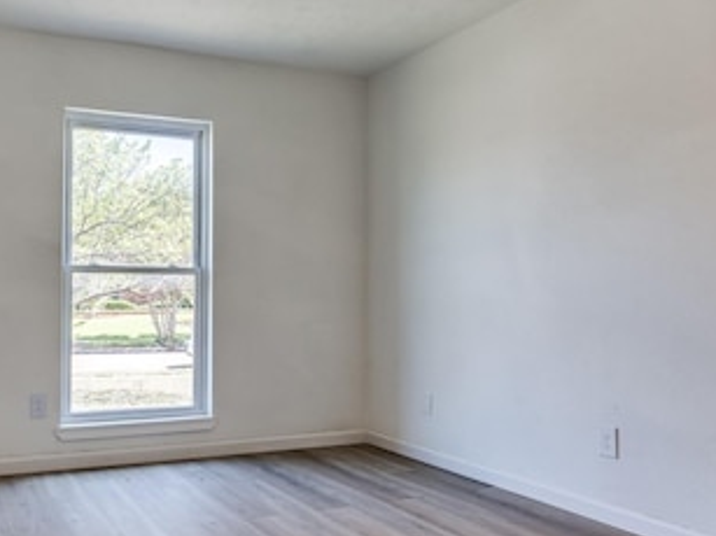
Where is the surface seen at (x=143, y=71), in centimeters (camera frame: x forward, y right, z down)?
(402, -130, -119)

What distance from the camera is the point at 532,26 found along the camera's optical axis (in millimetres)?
3658

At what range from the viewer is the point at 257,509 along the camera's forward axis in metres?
3.15

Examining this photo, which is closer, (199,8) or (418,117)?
(199,8)

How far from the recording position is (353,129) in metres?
4.82

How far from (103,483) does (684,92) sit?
3193 millimetres

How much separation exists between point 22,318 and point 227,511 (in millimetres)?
1596

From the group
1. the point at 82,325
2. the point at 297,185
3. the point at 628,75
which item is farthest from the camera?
the point at 297,185

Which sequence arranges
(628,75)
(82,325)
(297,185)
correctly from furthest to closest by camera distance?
1. (297,185)
2. (82,325)
3. (628,75)

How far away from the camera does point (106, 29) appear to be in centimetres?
370

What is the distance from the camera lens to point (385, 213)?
4.65m

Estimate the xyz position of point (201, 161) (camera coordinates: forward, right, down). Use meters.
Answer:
(4.29, -1.01, -0.67)

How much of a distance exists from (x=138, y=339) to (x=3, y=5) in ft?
6.44

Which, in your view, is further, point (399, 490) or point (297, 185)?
point (297, 185)

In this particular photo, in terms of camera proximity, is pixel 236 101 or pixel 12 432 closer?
pixel 12 432

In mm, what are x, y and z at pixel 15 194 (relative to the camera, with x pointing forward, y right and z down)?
(3586, -1912, -414)

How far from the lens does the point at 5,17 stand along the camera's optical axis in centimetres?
345

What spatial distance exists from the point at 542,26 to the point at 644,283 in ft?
4.48

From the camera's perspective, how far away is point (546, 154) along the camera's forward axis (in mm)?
3573

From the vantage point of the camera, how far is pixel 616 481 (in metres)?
3.16

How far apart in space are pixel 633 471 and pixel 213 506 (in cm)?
183

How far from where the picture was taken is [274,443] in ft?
14.3

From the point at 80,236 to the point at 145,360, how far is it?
839mm
